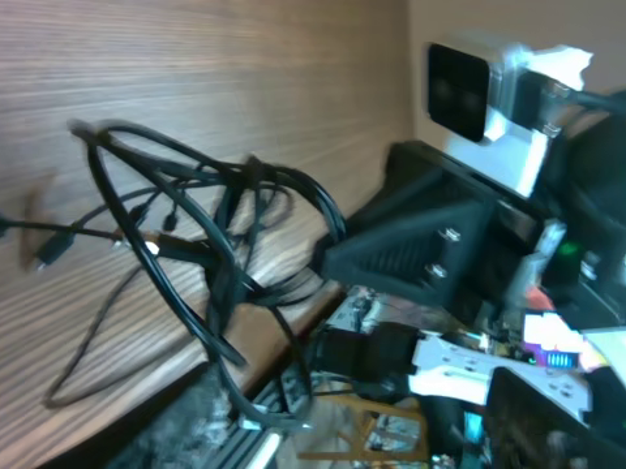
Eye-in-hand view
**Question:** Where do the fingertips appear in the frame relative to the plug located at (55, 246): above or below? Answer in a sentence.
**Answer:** In the frame, the fingertips are below the plug located at (55, 246).

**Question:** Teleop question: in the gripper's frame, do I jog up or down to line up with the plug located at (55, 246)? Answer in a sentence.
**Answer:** In the tool frame, the vertical direction toward the plug located at (55, 246) is down.

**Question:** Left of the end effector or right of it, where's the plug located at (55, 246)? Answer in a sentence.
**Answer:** To center on the plug located at (55, 246), the arm must translate left.

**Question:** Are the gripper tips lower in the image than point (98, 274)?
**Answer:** Yes.

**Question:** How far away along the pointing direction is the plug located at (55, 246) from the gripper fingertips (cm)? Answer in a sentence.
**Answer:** Moving straight along its axis, the tool tip reaches the level of the plug located at (55, 246) after 18.7 centimetres.

